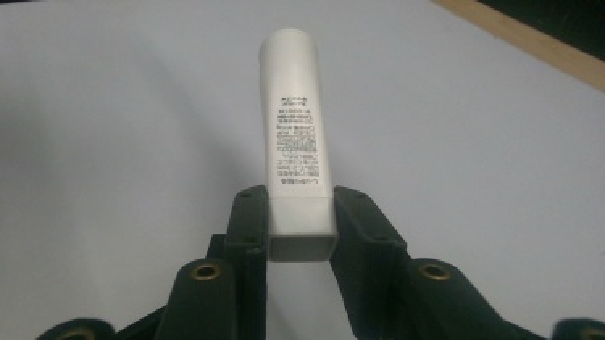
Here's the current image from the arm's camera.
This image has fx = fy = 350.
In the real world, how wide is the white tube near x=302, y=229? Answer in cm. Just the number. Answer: 1.5
